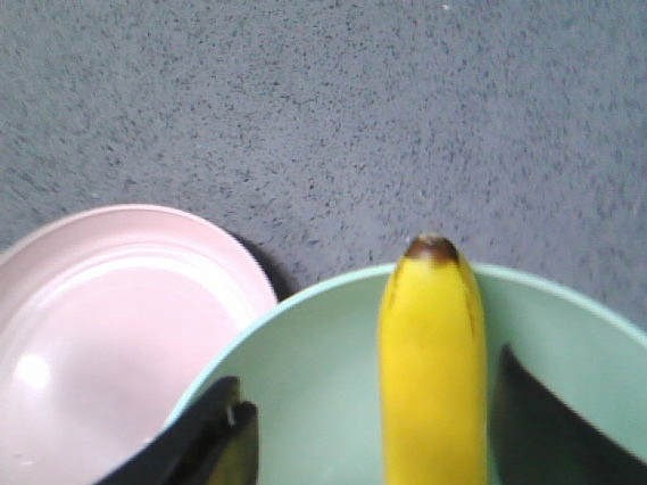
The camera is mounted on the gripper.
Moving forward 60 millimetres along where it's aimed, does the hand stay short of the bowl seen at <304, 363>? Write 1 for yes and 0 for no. 1
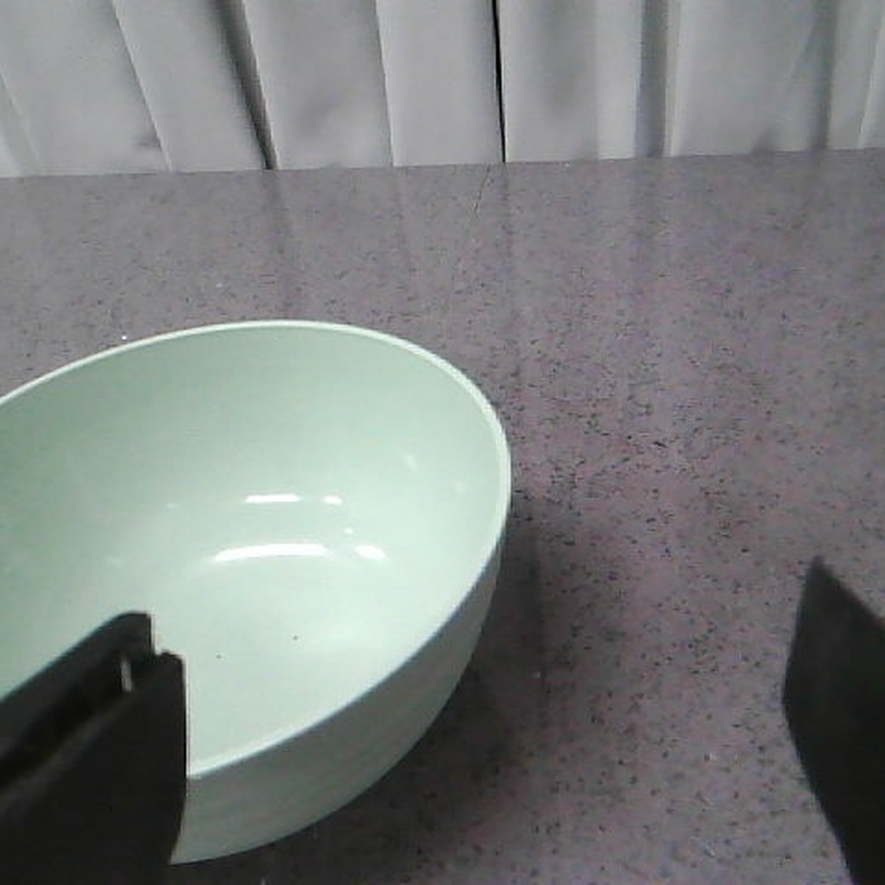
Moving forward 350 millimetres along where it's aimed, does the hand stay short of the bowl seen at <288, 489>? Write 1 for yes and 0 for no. 0
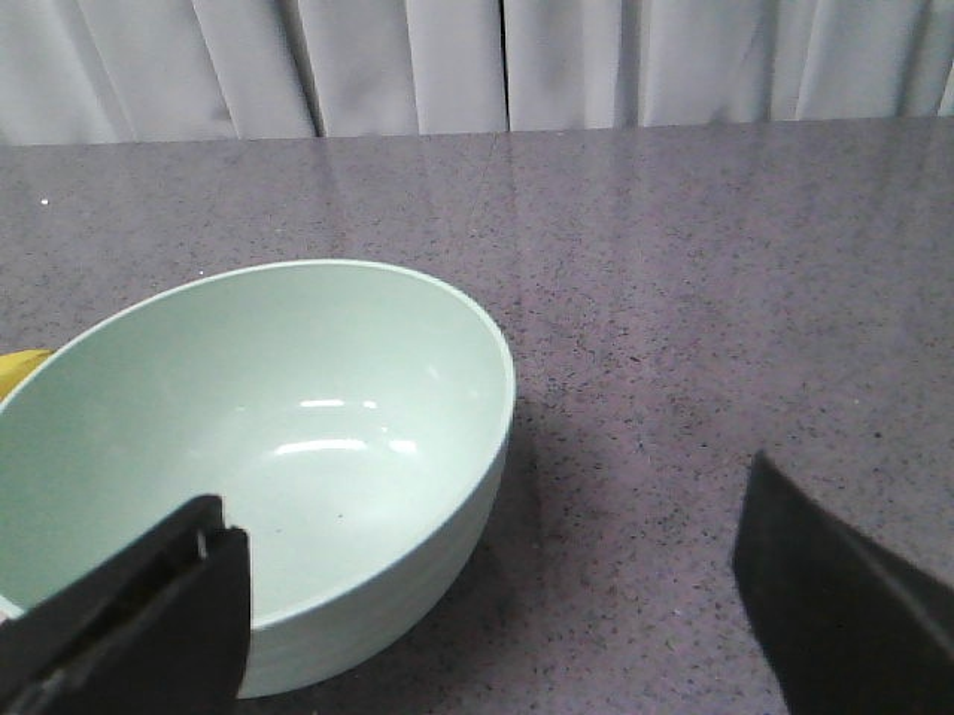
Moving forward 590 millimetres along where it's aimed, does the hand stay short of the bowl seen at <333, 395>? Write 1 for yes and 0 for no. 0
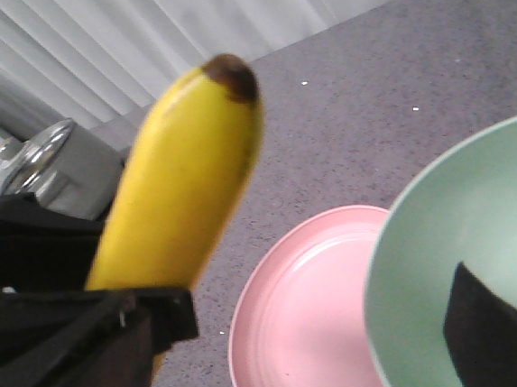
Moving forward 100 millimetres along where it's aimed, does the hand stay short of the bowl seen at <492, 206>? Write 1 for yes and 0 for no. 1
